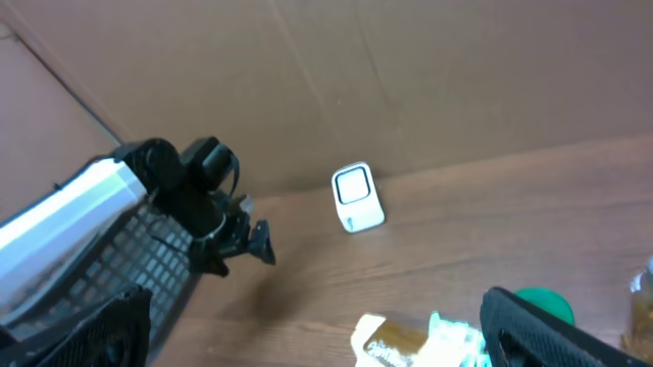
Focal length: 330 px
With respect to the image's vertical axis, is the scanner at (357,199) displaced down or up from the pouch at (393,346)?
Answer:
up
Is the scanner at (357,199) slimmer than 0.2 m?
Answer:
yes
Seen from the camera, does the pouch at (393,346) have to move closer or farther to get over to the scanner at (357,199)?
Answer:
farther
